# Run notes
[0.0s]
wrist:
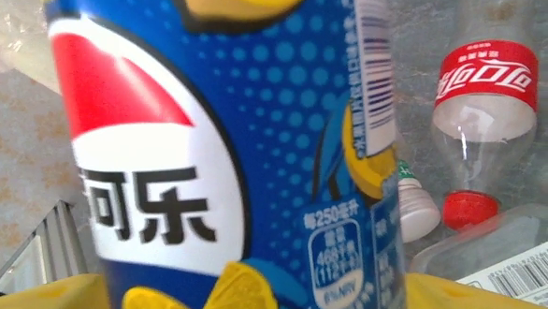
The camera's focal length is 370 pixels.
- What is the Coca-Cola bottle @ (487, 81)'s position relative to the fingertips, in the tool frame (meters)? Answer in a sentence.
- Move 0.152 meters to the right, 0.011 meters up and 0.163 meters forward.
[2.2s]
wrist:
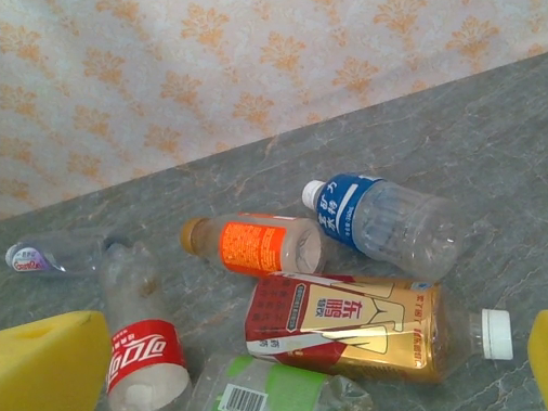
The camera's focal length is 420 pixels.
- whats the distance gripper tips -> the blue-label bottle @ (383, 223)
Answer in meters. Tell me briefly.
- Looks like 0.240 meters.
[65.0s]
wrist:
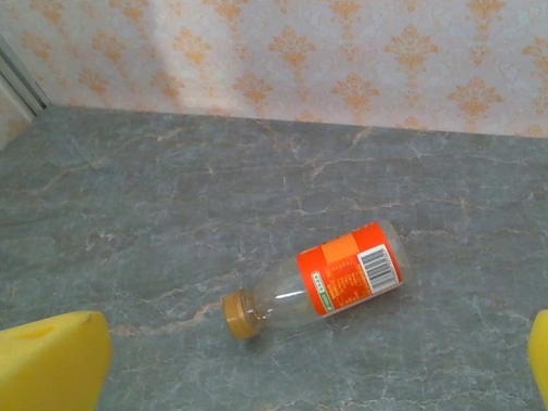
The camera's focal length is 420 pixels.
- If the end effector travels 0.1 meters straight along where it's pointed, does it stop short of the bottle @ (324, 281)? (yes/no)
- Yes
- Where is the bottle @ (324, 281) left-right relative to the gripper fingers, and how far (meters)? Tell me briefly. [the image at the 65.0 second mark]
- Maybe 0.005 meters to the right.
